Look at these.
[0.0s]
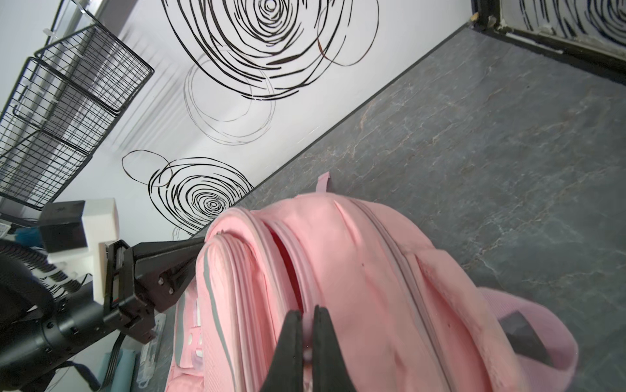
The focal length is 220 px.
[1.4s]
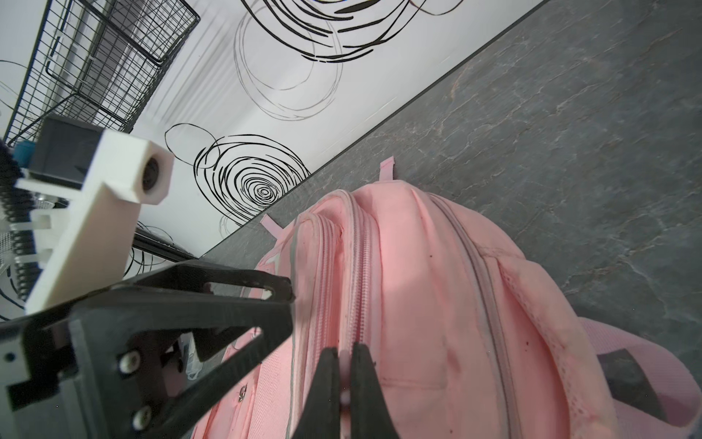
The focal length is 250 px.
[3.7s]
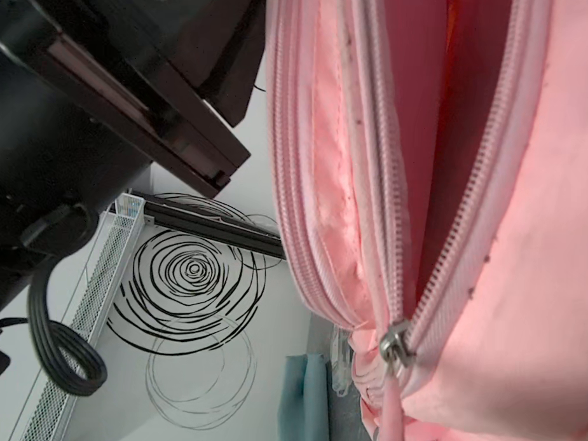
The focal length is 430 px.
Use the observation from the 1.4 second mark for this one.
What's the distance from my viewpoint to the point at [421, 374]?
0.116 m
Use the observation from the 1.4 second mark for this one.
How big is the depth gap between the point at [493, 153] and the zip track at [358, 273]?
0.160 m
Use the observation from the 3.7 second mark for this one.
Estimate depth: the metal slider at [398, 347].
0.097 m
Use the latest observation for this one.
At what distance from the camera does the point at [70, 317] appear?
0.838 m
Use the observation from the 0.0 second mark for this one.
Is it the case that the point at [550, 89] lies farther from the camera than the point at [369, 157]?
Nope
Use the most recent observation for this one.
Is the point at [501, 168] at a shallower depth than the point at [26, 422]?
Yep
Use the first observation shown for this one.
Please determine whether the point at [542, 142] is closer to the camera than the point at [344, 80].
Yep
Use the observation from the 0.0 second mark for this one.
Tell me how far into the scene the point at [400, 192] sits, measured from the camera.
0.318 m
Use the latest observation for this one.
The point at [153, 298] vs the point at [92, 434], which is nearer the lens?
The point at [92, 434]
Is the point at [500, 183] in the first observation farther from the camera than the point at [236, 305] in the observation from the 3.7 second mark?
Nope
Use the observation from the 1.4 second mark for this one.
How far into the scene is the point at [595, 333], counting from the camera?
0.178 m
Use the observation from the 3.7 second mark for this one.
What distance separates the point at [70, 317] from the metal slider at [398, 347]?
0.851 m
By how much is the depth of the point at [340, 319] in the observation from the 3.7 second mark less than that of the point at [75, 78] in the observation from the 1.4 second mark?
0.252 m
